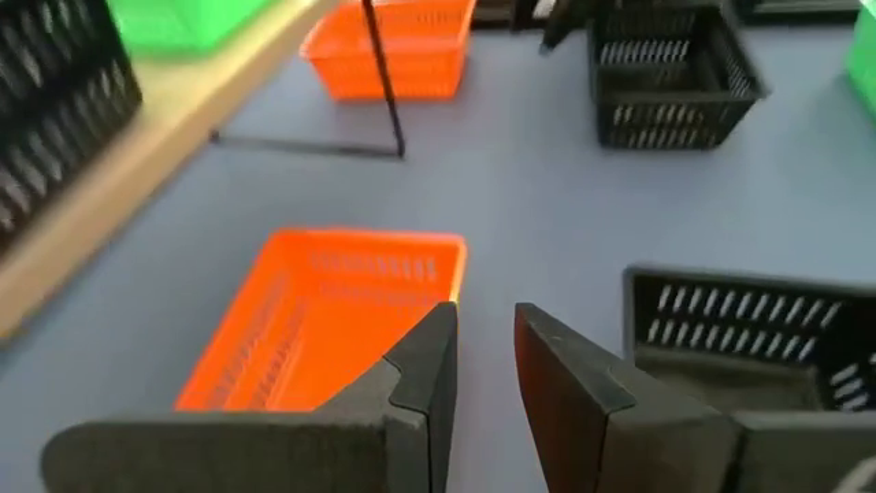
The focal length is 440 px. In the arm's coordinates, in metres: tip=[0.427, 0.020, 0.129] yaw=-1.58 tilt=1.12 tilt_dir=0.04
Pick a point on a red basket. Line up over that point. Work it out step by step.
Red basket: at (329, 322)
Where the gripper would land: below the picture
Error right in the picture ≈ -0.095 m
Error up in the picture ≈ 0.097 m
Picture right, in the arm's axes = (cos(yaw), sin(yaw)) = (cos(-1.58), sin(-1.58)) = (-0.009, -1.000)
Picture up, in the arm's axes = (-sin(yaw), cos(yaw)) = (1.000, -0.009)
Move = error right · picture right + error up · picture up = -0.095 · (-0.009, -1.000) + 0.097 · (1.000, -0.009) = (0.098, 0.094) m
Target = tip + move = (0.427, 0.020) + (0.098, 0.094) = (0.525, 0.114) m
Length of the move = √(0.098² + 0.094²) = 0.136 m
Lined up to begin with (within 0.02 m)? 0.136 ≥ 0.02, so no
